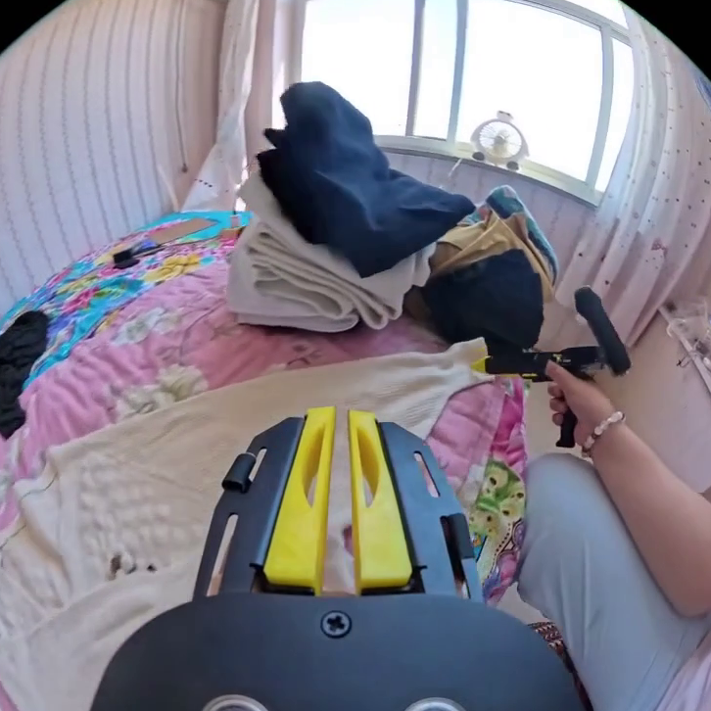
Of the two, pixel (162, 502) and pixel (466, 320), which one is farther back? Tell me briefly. Of pixel (162, 502) and pixel (466, 320), the more distant from the viewpoint is pixel (466, 320).
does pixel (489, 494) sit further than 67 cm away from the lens nope
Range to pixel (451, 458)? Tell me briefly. Measured from the camera, pixel (451, 458) is 35 cm away.
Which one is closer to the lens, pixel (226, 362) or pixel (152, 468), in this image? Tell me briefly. Measured from the camera, the closer of pixel (226, 362) and pixel (152, 468) is pixel (152, 468).
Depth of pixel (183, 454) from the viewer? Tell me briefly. The range from the camera to pixel (183, 454) is 32 cm.
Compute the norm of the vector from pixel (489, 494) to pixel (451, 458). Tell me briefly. The vector from pixel (489, 494) to pixel (451, 458) has a length of 8 cm.
